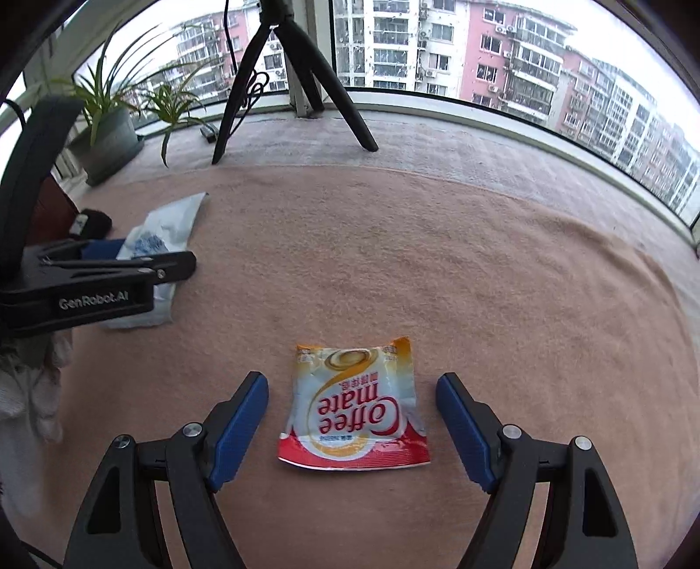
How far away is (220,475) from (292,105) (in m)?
0.428

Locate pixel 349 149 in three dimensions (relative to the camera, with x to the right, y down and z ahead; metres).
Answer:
(-0.002, -0.155, 0.241)

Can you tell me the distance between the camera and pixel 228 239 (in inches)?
6.83

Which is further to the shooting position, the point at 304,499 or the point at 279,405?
the point at 279,405

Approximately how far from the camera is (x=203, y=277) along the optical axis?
0.515 feet

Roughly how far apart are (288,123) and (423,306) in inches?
12.22

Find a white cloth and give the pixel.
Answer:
[26,385]

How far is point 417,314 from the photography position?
139mm

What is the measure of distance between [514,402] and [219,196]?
0.260 m

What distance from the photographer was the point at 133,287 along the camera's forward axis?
0.331 feet

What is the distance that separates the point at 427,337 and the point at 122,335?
0.641ft

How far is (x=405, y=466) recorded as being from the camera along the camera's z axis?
0.097 meters

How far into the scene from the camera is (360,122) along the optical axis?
0.217 metres

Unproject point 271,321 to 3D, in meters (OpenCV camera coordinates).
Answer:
(-0.042, 0.009, 0.139)

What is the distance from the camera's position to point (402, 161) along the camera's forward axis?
8.91 inches

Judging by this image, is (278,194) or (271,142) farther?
(271,142)

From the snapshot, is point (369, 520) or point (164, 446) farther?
point (369, 520)

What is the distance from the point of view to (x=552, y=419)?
10.2 centimetres
